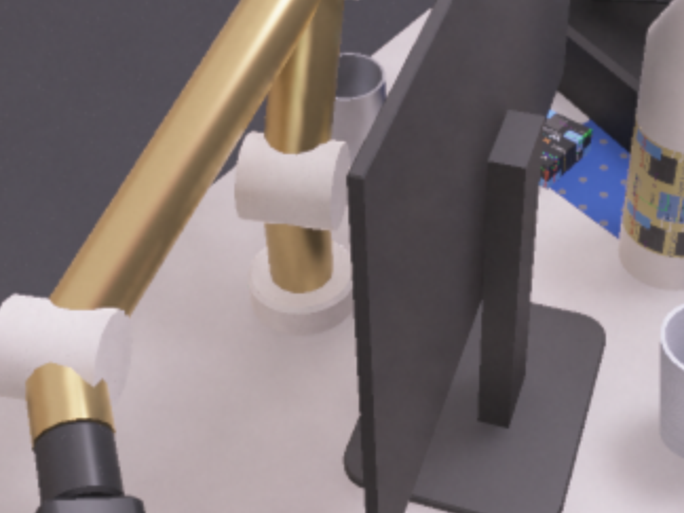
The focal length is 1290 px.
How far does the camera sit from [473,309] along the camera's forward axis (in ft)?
2.99

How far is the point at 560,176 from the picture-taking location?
4.054 ft

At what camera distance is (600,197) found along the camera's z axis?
121.7cm

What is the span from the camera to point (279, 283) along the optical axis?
1100mm

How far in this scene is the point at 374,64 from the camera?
124.6 cm

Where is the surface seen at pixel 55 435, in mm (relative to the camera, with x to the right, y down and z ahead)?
(-184, 115, 836)

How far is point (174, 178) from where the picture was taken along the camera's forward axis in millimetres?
920

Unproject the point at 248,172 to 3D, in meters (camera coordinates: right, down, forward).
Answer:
(-0.074, -0.066, 1.016)

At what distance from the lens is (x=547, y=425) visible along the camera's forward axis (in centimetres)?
102.3

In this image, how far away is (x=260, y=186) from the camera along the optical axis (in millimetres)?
1015

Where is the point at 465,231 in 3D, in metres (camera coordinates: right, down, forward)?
(0.078, -0.016, 0.820)

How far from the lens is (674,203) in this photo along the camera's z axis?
106.1cm
